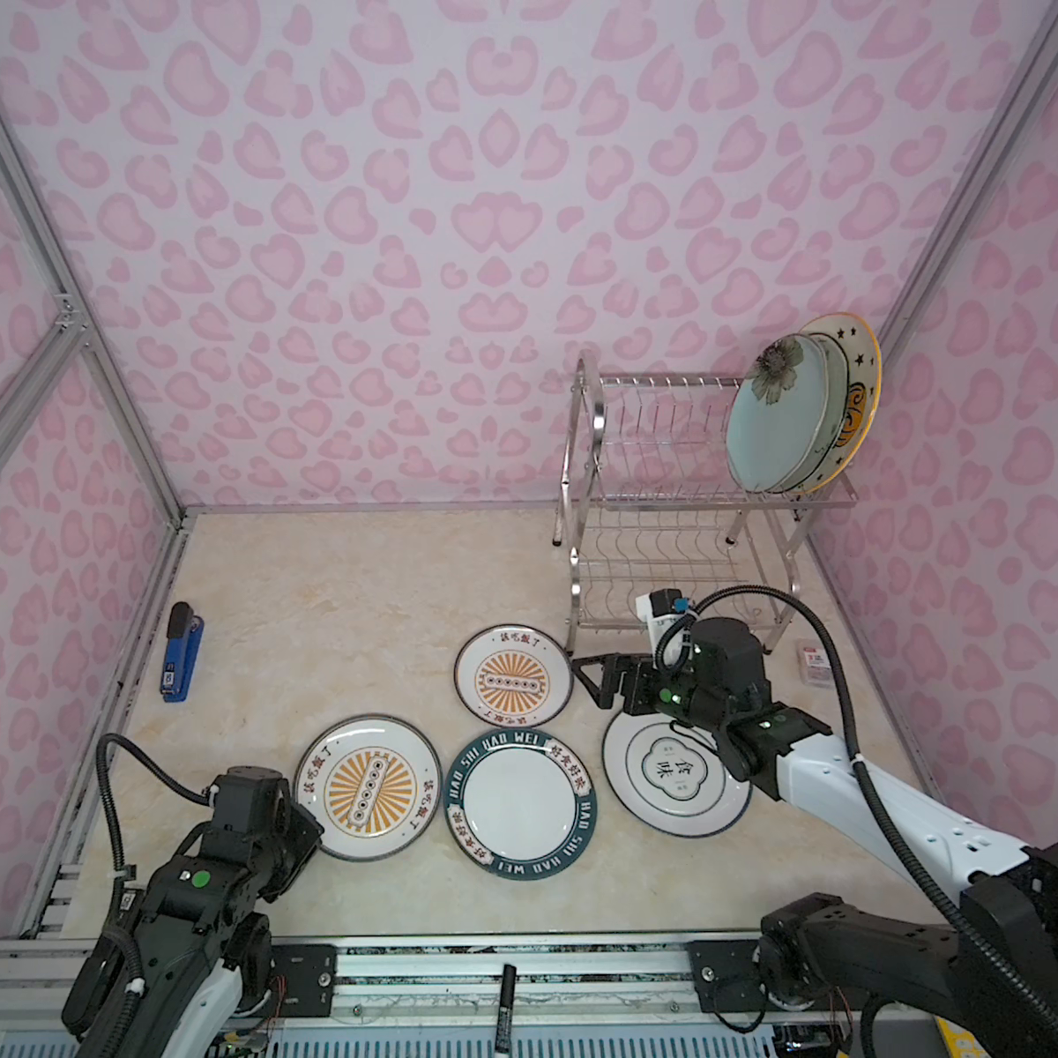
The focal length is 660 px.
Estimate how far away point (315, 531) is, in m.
1.21
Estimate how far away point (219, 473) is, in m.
1.21
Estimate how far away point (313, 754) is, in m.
0.91
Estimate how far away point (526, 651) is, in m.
1.02
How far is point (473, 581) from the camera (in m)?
1.12
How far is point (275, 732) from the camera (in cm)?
95.6
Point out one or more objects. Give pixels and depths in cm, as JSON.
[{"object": "dark green rimmed plate", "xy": [517, 806], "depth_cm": 86.8}, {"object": "small orange sunburst plate", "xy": [517, 675], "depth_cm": 99.8}]
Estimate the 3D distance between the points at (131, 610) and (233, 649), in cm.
23.7
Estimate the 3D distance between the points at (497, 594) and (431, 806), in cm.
37.3
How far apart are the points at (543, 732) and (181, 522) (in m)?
0.78
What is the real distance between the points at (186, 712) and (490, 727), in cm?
45.2
